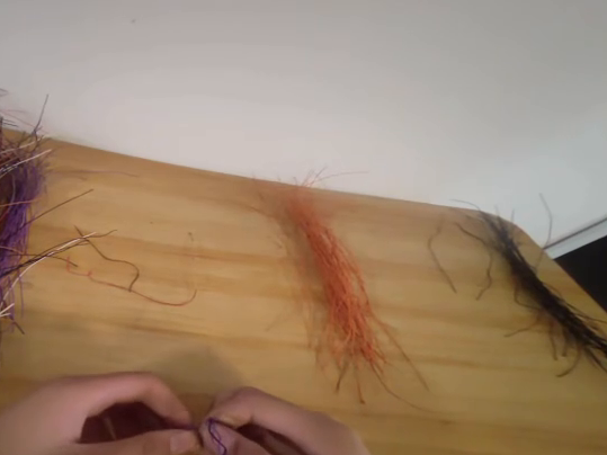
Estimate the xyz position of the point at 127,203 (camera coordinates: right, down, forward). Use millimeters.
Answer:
(-163, -36, 319)

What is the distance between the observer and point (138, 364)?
0.191 metres

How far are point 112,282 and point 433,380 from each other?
0.851 ft

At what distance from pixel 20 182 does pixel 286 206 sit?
27.6 cm

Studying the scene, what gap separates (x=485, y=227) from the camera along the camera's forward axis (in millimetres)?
530

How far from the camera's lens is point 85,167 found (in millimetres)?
330

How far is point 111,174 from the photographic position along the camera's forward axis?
34.1 centimetres

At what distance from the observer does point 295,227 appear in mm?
399

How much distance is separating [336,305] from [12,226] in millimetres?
270

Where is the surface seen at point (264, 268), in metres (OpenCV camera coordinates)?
(-0.033, 0.047, 0.327)

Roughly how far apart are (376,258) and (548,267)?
0.647ft

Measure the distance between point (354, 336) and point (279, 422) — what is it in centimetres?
15.8

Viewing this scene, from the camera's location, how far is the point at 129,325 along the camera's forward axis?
21.1 centimetres

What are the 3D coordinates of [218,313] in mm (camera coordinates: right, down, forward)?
(-60, 84, 258)

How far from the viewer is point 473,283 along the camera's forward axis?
42.5 cm

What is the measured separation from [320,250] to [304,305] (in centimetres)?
7.6

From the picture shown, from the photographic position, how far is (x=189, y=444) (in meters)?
0.130

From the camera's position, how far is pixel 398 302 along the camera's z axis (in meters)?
0.357
